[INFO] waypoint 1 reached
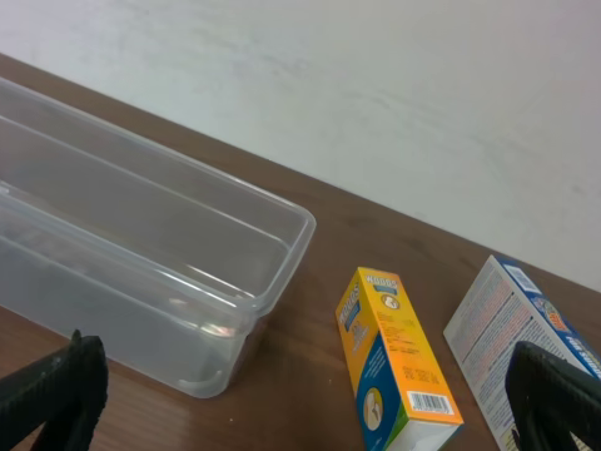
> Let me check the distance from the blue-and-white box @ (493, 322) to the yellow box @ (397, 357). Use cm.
11.4 cm
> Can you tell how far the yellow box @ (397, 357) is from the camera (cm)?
27.1 cm
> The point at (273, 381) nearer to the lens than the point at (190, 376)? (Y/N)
N
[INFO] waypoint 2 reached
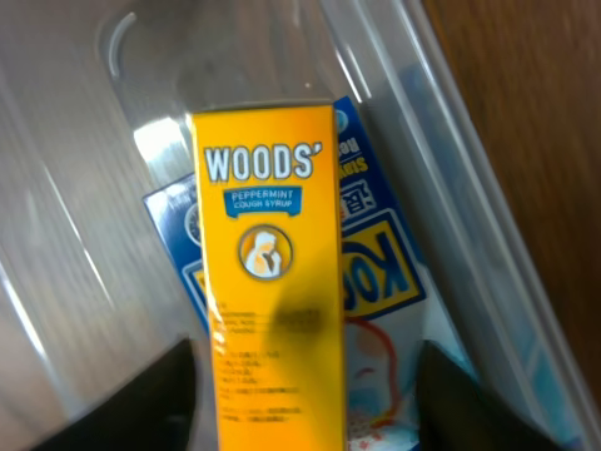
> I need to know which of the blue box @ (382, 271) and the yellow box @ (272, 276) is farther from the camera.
the blue box
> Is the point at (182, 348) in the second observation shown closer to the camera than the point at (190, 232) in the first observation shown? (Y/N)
Y
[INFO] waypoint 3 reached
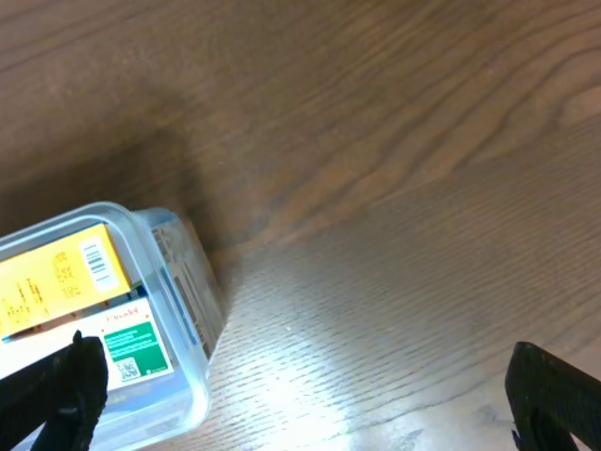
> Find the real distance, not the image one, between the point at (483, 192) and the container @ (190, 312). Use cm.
22.0 cm
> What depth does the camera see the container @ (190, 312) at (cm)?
24.4 cm
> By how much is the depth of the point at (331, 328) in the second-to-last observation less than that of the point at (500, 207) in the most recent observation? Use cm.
17.8 cm
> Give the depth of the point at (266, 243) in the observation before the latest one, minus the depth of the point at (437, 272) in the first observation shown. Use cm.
-38.7 cm
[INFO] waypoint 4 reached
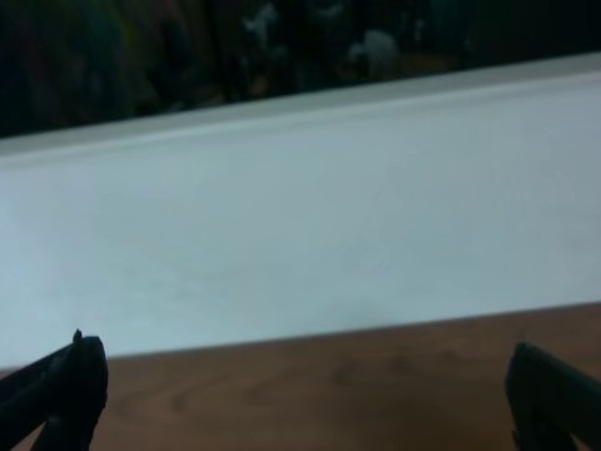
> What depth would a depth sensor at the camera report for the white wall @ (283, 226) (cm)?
57.6 cm
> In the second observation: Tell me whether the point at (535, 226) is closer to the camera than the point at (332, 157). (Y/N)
N
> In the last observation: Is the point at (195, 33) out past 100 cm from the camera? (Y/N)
N
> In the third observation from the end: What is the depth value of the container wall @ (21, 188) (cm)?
21.9 cm
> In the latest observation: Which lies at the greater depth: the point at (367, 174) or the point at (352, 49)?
the point at (352, 49)
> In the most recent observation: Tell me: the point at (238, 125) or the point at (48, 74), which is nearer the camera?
the point at (238, 125)
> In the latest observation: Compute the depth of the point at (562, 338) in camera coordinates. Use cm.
60.2 cm
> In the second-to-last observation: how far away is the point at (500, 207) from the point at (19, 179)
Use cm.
35.6 cm
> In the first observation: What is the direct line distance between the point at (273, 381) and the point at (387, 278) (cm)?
12.9 cm
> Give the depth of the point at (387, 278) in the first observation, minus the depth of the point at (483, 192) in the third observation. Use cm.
5.6 cm
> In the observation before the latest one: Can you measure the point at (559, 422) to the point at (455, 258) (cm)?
23.4 cm
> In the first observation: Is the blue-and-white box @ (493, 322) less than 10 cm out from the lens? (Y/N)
N
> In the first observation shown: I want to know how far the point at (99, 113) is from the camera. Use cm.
57.2 cm
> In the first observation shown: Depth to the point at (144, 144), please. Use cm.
33.0 cm
